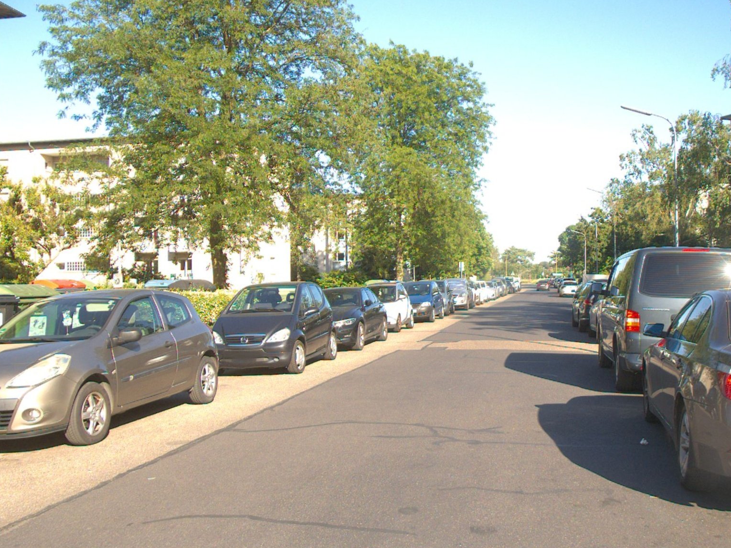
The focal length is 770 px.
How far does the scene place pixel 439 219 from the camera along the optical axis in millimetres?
64399

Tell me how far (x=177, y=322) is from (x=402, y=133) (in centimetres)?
6063

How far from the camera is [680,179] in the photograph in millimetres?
34804

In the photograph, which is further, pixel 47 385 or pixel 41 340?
pixel 41 340

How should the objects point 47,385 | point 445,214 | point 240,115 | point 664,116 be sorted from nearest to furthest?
point 47,385 → point 240,115 → point 664,116 → point 445,214

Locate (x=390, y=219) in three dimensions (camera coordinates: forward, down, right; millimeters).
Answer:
(69422, -4699, 2312)

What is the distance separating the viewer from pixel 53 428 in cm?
734

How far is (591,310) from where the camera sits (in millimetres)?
20827

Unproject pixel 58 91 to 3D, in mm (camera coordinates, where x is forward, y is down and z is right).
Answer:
(26347, -5829, -10266)

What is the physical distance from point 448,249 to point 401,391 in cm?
6303

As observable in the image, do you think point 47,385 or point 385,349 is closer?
point 47,385

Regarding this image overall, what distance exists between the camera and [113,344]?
817 centimetres

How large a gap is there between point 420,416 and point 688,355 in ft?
11.0

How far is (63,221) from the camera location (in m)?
34.4

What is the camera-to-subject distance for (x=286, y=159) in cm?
2846

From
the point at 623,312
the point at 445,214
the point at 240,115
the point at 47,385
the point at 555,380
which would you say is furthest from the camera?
the point at 445,214

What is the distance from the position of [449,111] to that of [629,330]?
5769 cm

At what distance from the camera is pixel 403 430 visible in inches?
311

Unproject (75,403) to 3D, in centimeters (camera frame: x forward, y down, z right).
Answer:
(757, 119, -278)

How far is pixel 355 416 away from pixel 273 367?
4.59m

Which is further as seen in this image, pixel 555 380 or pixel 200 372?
pixel 555 380

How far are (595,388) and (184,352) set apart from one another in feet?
18.3

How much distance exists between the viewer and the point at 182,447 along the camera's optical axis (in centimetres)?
752
